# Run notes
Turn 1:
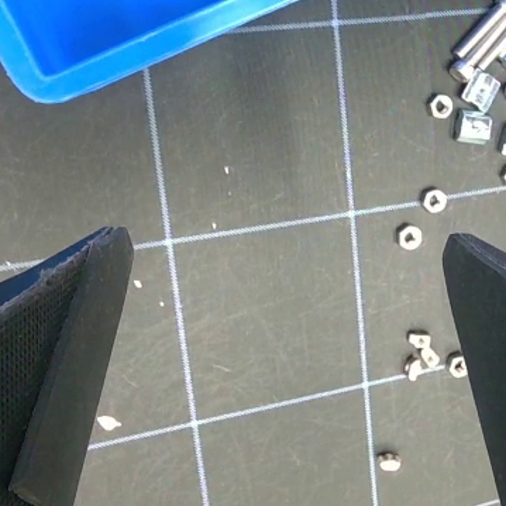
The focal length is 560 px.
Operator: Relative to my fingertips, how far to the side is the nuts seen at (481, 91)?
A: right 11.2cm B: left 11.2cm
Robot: A
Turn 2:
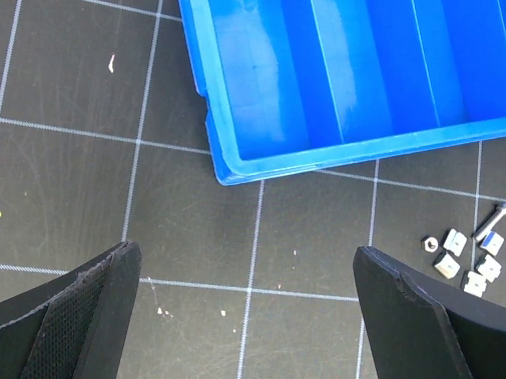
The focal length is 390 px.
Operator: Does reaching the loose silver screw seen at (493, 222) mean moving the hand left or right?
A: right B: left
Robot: A
